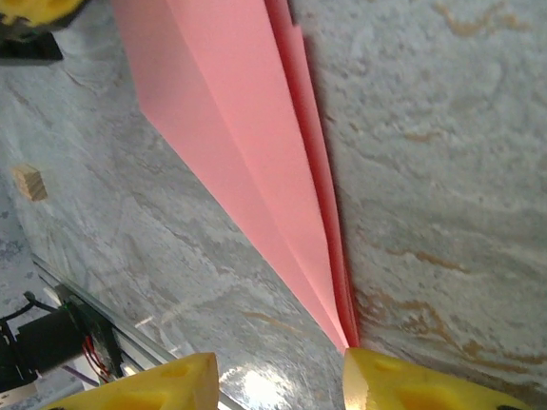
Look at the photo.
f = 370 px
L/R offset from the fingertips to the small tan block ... Left 9.8 in
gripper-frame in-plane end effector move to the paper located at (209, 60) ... Left 0.9 in, up 2.8 in
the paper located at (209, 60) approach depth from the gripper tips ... 2.3 in
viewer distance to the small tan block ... 14.4 in
